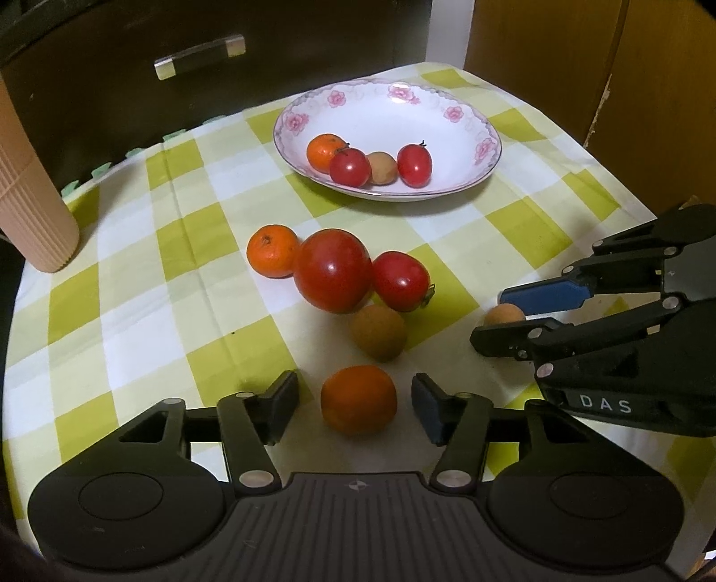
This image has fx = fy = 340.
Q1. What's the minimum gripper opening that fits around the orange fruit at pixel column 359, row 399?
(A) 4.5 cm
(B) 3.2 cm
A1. (B) 3.2 cm

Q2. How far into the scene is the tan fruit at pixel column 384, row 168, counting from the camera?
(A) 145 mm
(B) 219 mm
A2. (B) 219 mm

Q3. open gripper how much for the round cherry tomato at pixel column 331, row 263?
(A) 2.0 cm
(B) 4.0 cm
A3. (B) 4.0 cm

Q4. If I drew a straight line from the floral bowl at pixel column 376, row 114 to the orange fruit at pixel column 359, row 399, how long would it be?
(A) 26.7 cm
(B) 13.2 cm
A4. (A) 26.7 cm

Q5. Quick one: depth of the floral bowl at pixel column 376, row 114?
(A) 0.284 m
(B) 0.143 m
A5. (A) 0.284 m

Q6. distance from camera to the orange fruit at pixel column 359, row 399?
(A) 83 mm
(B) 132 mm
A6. (B) 132 mm

